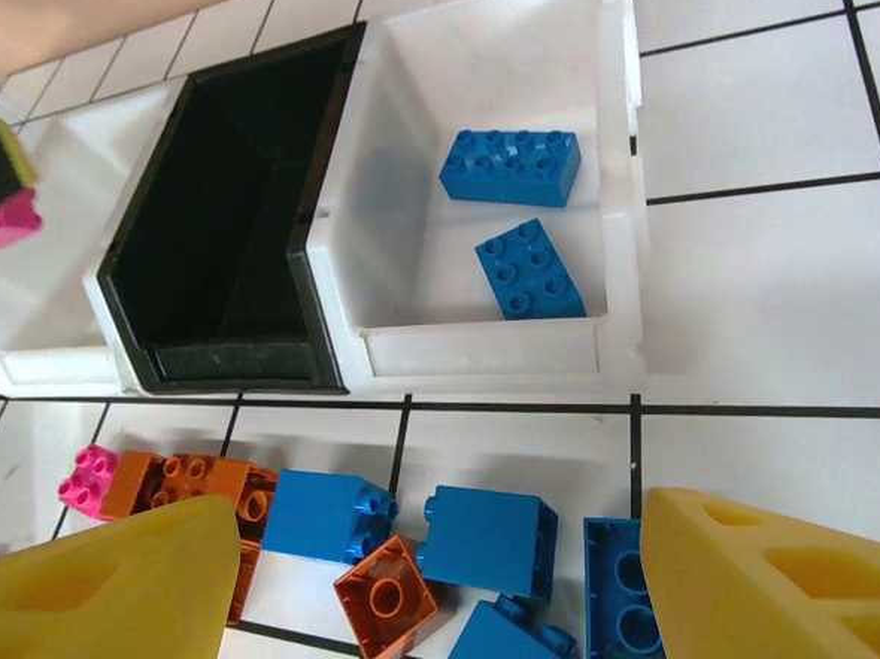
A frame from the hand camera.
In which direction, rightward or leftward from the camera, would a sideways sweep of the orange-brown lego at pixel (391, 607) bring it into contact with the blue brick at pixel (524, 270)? rightward
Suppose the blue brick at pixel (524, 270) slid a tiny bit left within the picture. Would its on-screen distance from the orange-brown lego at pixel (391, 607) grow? no
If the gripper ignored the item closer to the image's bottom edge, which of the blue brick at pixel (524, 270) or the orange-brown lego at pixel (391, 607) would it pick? the blue brick
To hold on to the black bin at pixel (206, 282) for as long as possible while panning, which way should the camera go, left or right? left
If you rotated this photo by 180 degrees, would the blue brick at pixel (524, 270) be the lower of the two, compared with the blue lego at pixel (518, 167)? no
